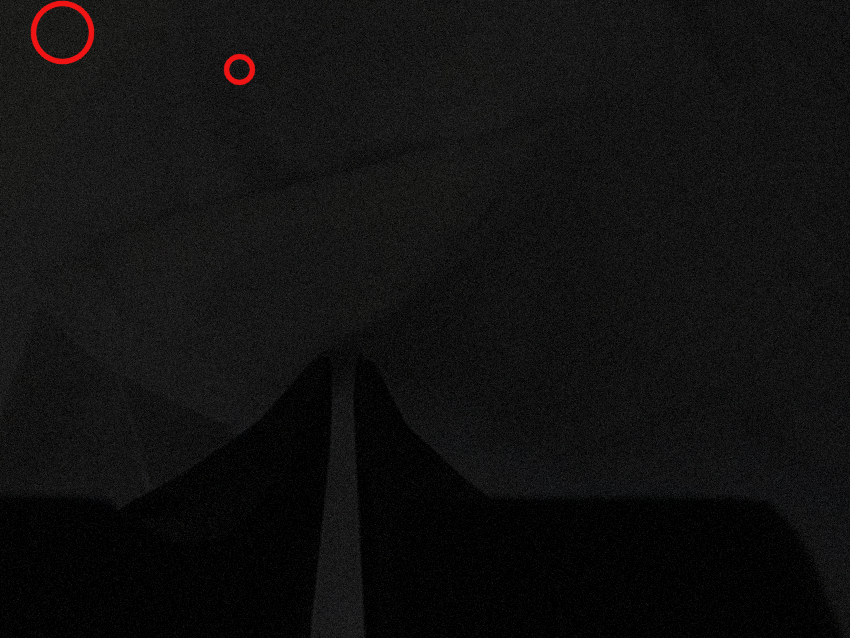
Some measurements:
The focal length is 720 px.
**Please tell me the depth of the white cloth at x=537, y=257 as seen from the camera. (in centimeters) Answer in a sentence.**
The estimated depth of the white cloth at x=537, y=257 from the camera is 13.2 centimeters.

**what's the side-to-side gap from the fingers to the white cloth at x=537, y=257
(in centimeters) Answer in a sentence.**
The left-right offset of the white cloth at x=537, y=257 with respect to the end effector is 3.6 centimeters right.

